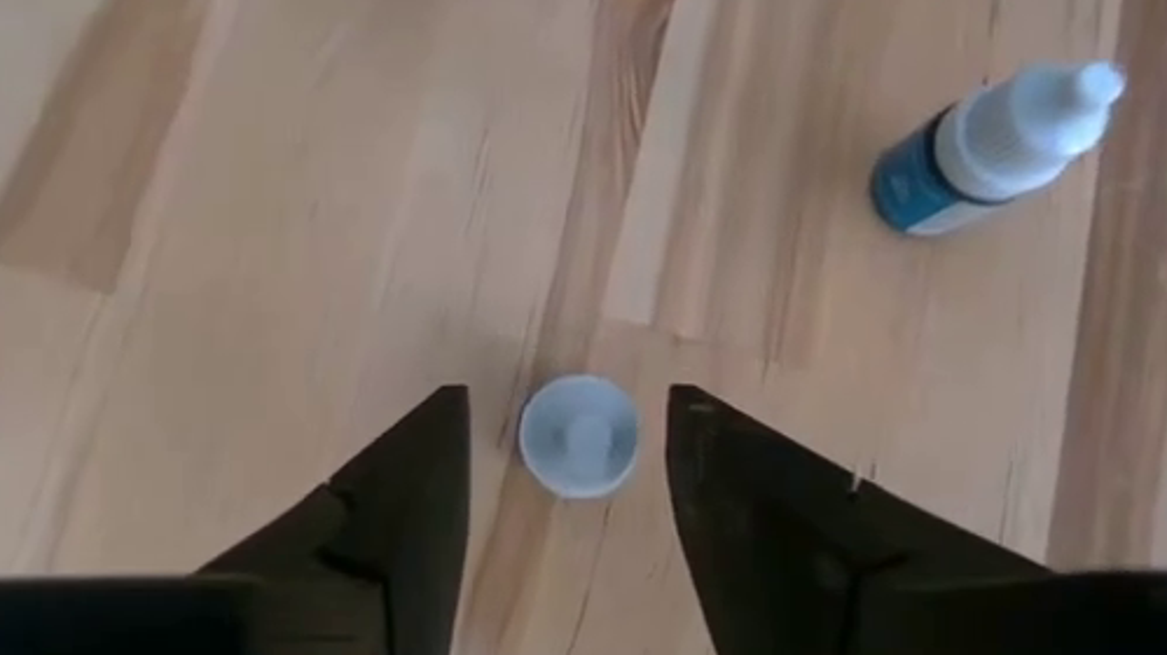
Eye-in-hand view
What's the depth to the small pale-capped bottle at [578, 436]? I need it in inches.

4.1

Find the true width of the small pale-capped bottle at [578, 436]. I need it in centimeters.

1.7

